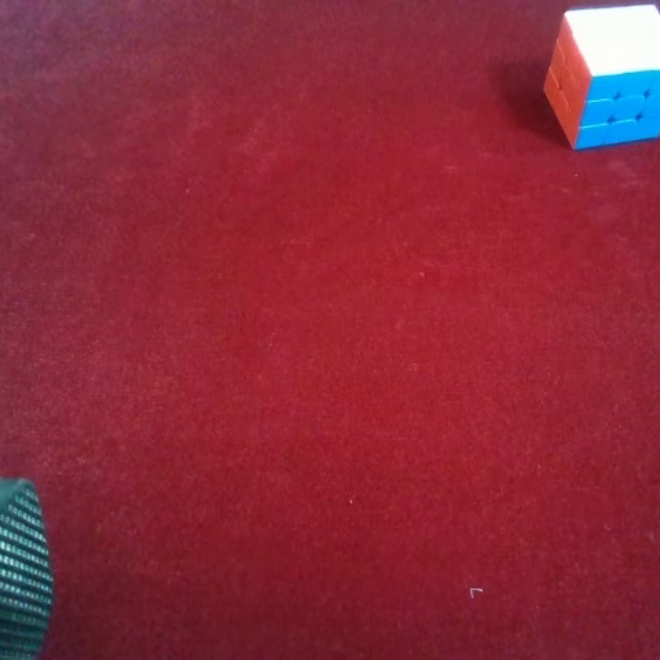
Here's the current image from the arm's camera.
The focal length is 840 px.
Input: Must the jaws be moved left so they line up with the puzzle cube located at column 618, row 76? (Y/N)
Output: N
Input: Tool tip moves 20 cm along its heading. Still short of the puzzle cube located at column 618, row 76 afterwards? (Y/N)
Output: Y
